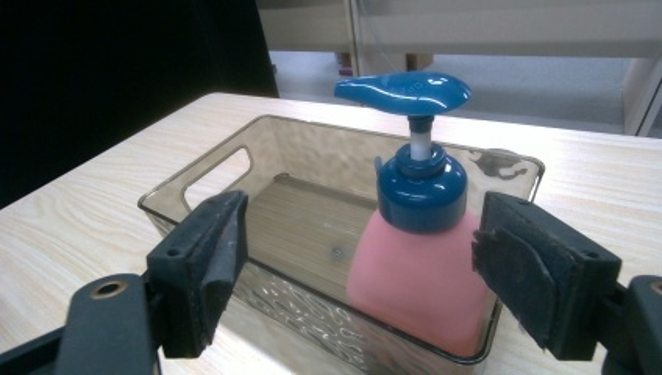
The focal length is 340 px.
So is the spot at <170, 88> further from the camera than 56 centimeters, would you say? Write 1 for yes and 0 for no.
1
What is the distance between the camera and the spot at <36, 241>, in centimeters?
The range from the camera to the spot at <36, 241> is 38.0 centimeters.
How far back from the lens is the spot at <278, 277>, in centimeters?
From the lens, the spot at <278, 277> is about 18.4 centimeters away.
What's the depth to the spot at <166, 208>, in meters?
The camera sees the spot at <166, 208> at a depth of 0.284 meters.
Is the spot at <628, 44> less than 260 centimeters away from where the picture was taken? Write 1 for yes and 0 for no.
1
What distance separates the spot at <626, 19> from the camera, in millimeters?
The distance between the lens and the spot at <626, 19> is 1132 millimeters.
